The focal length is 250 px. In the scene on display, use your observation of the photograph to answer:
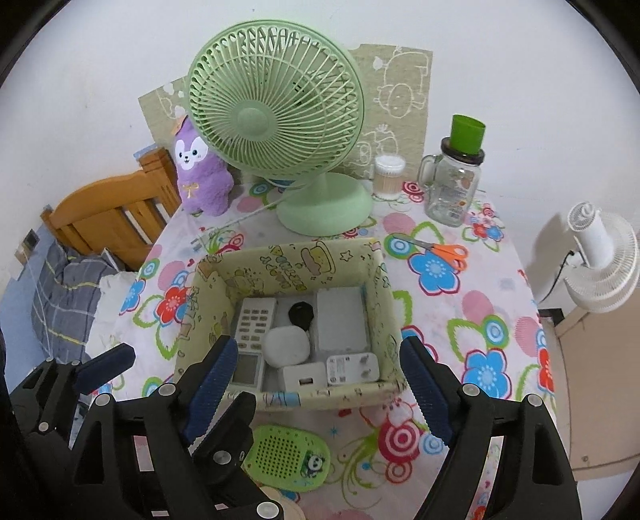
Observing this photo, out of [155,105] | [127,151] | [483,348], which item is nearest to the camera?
[483,348]

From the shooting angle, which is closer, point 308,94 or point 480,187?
point 308,94

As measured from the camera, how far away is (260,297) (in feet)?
1.01

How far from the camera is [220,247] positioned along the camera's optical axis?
1.334ft

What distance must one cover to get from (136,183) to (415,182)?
682mm

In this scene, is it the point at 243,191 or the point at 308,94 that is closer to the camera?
the point at 308,94

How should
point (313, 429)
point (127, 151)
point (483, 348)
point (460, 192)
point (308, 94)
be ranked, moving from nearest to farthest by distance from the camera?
1. point (308, 94)
2. point (313, 429)
3. point (483, 348)
4. point (460, 192)
5. point (127, 151)

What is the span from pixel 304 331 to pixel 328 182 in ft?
0.95

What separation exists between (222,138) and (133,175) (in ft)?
1.43

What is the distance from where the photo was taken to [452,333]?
0.894 ft

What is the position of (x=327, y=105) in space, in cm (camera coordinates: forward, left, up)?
(19.3, -0.8, 15.8)

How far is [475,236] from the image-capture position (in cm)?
36.4

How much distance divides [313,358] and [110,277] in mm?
623

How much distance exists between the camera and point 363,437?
0.708 ft

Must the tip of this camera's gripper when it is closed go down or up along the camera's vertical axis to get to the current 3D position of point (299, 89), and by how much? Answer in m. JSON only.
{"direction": "up", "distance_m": 0.202}

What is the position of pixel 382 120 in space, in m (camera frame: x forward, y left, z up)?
(0.383, -0.119, 0.285)

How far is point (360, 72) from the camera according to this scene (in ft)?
0.57

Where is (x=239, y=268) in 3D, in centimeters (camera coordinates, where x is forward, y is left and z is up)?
(26.6, 8.8, 0.6)

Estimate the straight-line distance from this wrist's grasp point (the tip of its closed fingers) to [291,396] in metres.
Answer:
0.07

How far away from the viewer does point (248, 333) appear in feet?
0.90

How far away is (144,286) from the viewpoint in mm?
373

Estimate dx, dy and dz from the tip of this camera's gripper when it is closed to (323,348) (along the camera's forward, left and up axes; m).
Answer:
(0.115, -0.004, -0.040)

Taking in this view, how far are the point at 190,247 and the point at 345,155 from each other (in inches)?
12.78

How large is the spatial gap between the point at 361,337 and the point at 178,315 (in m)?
0.27

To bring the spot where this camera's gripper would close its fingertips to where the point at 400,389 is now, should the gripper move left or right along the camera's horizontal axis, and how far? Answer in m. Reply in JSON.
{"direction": "right", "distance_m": 0.059}

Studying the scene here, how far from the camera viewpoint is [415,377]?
0.09 m

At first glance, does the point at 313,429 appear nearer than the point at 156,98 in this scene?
Yes
